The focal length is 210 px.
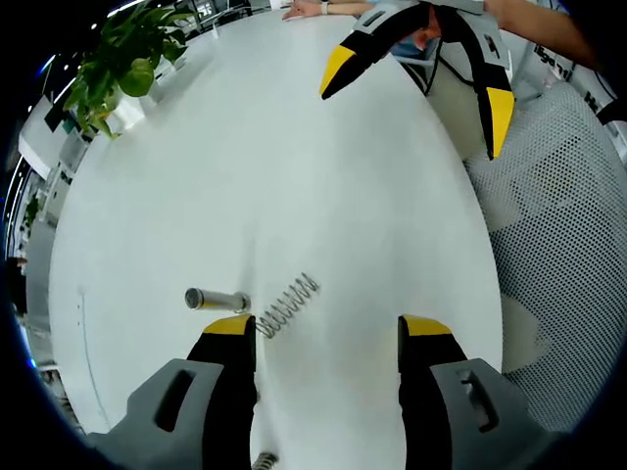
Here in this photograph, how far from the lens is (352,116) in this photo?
0.201m

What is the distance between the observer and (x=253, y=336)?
94mm

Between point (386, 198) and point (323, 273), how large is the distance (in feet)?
0.256

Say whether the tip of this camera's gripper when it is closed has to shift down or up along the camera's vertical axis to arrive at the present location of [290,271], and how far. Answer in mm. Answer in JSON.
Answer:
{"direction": "up", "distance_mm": 28}

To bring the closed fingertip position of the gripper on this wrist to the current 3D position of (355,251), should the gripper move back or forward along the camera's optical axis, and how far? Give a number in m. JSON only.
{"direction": "forward", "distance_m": 0.032}

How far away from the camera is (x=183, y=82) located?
32.6 cm

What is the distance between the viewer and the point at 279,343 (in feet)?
0.419

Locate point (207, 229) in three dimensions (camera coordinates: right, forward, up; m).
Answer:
(-0.102, 0.165, 0.000)

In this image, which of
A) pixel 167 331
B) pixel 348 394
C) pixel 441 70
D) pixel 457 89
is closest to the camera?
pixel 348 394

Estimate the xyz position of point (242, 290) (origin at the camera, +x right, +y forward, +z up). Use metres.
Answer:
(-0.060, 0.143, -0.046)

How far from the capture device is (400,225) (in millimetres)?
152

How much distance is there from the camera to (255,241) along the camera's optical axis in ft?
0.515

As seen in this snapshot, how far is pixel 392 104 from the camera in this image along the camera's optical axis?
0.680ft

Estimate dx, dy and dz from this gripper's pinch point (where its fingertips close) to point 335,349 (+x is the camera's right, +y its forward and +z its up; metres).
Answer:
(0.006, 0.008, -0.023)

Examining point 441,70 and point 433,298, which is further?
point 441,70

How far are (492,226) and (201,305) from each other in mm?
239

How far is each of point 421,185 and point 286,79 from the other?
247mm

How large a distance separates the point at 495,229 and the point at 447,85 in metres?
2.066

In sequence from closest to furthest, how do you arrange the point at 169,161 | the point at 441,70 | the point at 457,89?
1. the point at 169,161
2. the point at 457,89
3. the point at 441,70

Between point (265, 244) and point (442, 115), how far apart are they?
1585 mm

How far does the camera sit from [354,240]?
0.151m

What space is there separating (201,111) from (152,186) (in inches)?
5.56

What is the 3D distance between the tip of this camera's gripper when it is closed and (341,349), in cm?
2.6

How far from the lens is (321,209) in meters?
0.162

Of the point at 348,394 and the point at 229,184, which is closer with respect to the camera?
the point at 348,394

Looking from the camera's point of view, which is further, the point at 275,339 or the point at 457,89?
the point at 457,89

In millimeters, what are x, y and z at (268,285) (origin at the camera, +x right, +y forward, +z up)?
(-39, 143, -41)
